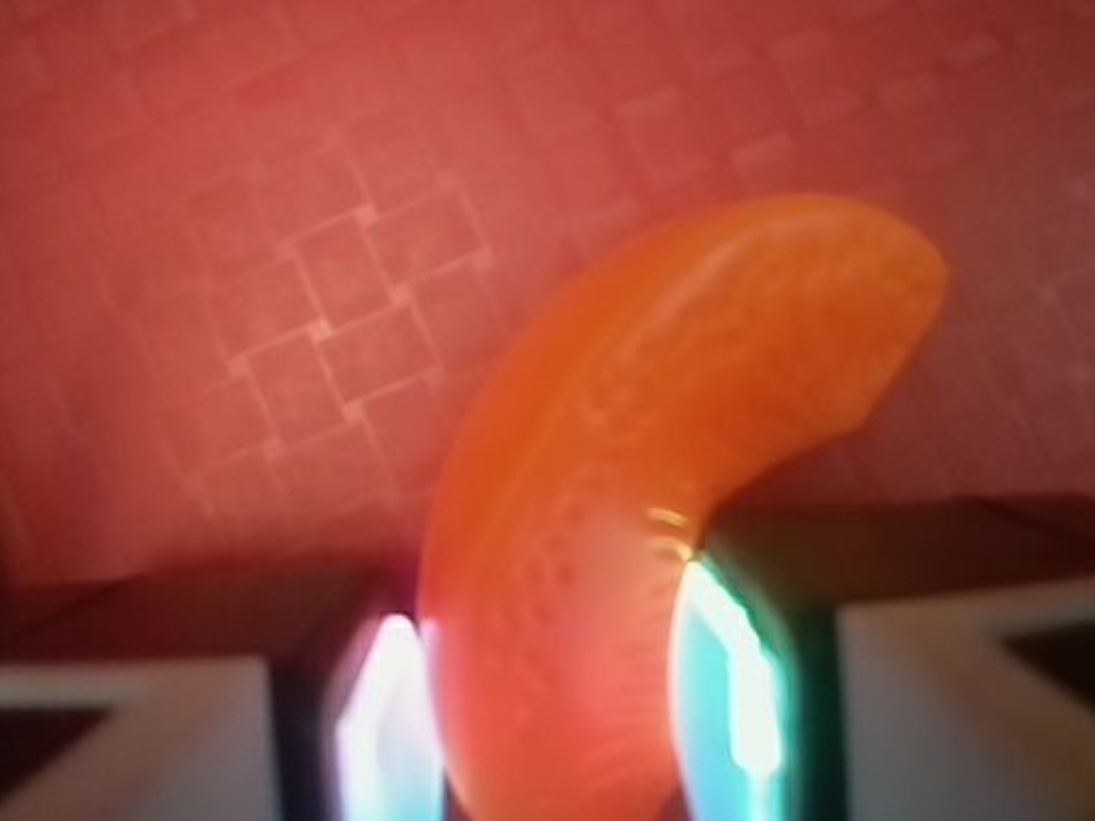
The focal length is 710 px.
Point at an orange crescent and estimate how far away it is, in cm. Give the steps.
Position in the image: (637, 524)
Edges: (461, 802), (793, 198)
Apparent size = √((793 − 461)² + (802 − 198)²) = 689 px
True size ≈ 6.2 cm
Distance from the camera = focal length × true size / apparent size = 710 × 6.2 / 689 = 6.4 cm
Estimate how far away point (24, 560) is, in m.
0.065
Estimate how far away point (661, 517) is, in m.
0.062
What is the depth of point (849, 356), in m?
0.065
